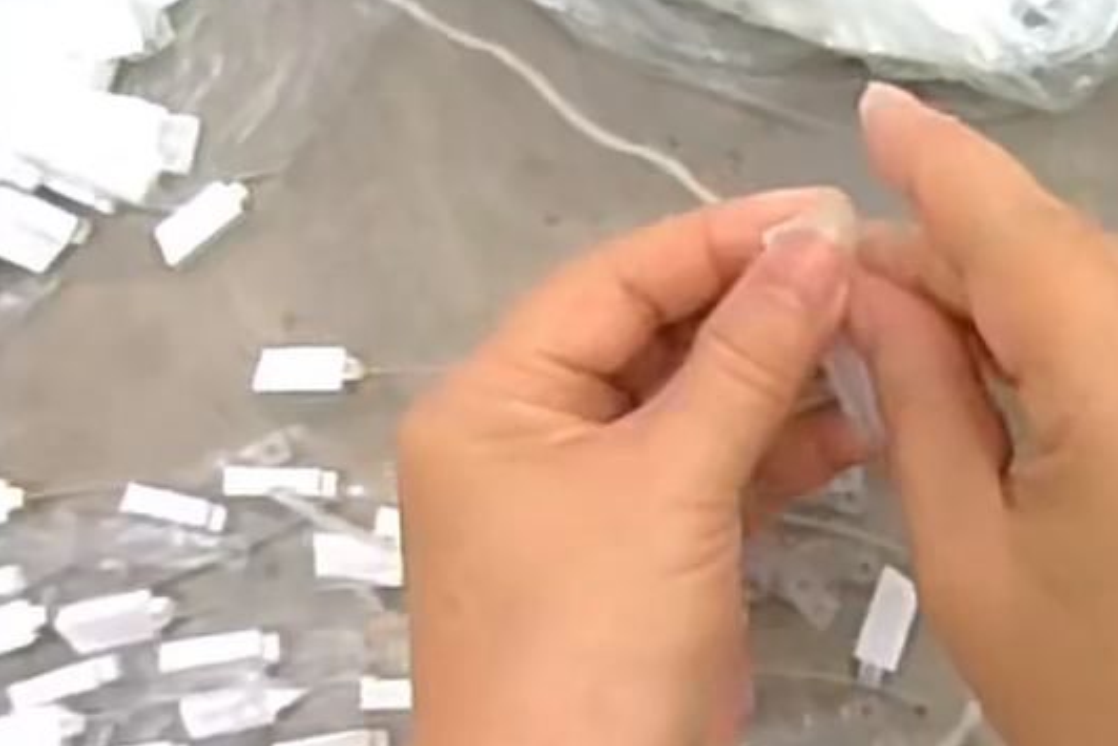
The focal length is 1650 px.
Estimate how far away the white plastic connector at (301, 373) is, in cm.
39.9
